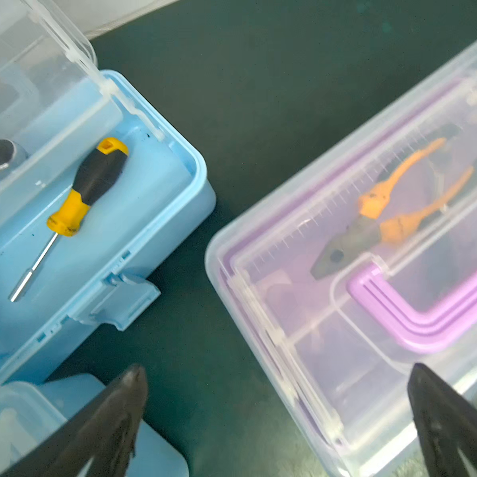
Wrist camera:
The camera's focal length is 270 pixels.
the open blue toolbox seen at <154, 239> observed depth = 0.221 meters.
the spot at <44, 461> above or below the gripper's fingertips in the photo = Below.
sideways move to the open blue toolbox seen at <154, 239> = 0.102 meters to the left.
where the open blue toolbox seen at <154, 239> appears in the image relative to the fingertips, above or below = Above.
